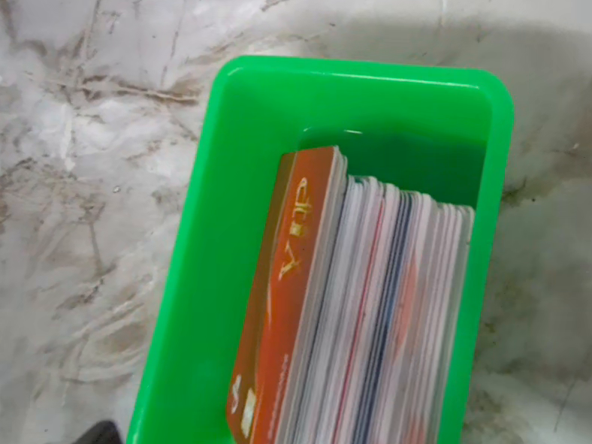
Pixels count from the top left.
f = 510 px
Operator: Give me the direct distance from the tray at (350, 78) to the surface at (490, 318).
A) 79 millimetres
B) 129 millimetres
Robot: A
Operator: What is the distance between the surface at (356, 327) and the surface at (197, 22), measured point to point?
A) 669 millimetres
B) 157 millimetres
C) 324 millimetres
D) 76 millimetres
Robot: B
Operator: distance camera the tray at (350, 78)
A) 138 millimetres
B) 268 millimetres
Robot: A
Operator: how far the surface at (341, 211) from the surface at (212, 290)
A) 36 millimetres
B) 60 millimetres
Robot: B
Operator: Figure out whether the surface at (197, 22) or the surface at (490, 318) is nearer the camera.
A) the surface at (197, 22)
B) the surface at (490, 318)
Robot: B
